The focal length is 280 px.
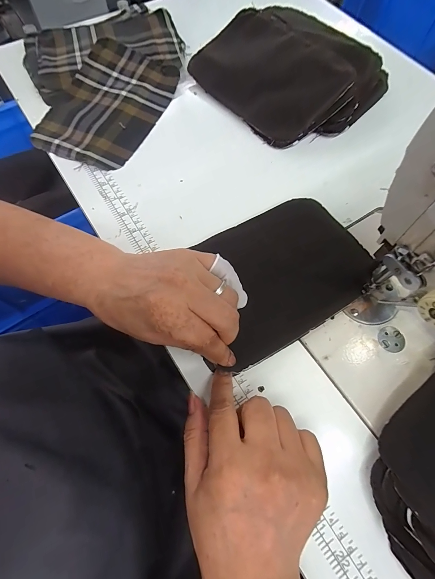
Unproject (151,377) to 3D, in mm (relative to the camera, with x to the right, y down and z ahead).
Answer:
(-90, 122, 376)

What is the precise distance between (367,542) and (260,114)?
44.4 cm

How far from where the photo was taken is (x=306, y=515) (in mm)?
163

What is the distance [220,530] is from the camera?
157mm

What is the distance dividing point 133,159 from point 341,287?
0.281 metres

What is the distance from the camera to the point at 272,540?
15.7cm

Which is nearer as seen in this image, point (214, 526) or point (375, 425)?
point (214, 526)

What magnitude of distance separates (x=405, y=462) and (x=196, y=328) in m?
0.181

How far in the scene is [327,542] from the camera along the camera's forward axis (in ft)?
0.626

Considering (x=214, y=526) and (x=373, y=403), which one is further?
(x=373, y=403)

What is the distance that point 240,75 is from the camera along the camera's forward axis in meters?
0.378

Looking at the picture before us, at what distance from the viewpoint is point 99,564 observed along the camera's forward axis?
0.574ft

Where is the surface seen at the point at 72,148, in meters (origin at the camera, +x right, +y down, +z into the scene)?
(-0.171, -0.164, 0.339)

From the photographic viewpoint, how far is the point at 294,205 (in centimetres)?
31.9

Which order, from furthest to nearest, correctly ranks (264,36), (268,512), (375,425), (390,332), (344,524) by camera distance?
(264,36) → (390,332) → (375,425) → (344,524) → (268,512)

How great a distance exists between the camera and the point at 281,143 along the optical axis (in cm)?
36.4

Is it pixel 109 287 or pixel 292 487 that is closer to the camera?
pixel 292 487

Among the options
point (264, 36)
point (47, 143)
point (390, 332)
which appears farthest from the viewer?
point (264, 36)

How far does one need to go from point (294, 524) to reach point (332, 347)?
0.465 ft

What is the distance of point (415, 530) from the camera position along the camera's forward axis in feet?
0.571

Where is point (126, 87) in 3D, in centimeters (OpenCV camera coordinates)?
(-12.3, -27.0, 39.3)

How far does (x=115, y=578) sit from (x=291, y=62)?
0.539m

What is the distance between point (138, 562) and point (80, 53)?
1.919ft
